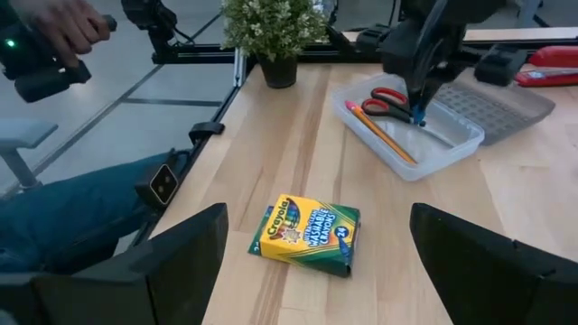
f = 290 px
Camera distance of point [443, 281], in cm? About 8.7 centimetres from the camera.
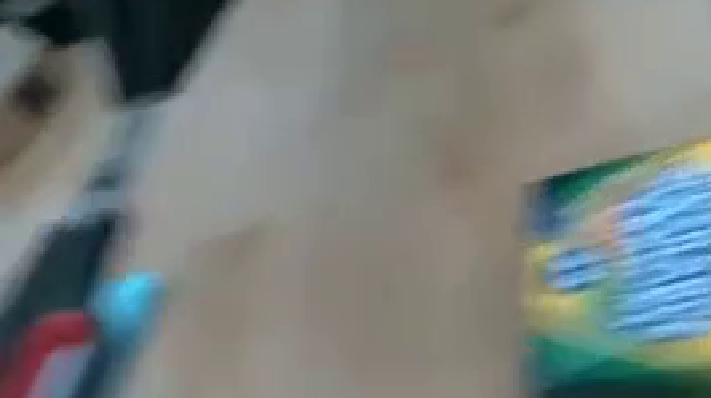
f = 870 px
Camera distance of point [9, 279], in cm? About 46.9 centimetres from the camera.
